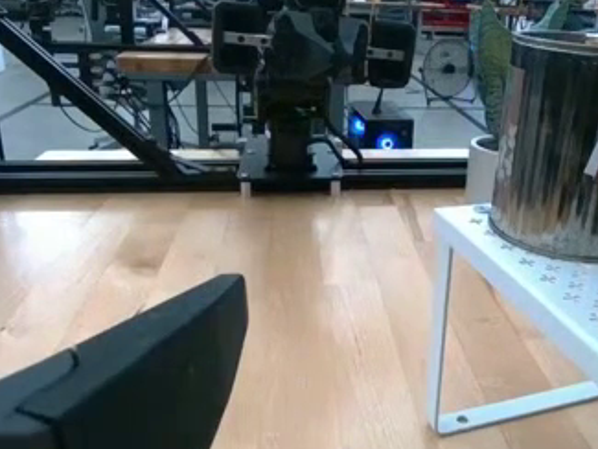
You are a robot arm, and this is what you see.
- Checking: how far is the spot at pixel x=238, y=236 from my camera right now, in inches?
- roughly 24.7 inches
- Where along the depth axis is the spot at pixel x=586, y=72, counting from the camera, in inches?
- roughly 8.5 inches
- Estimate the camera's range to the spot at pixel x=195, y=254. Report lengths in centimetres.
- roughly 58.7 centimetres
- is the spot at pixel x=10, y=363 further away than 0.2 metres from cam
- yes
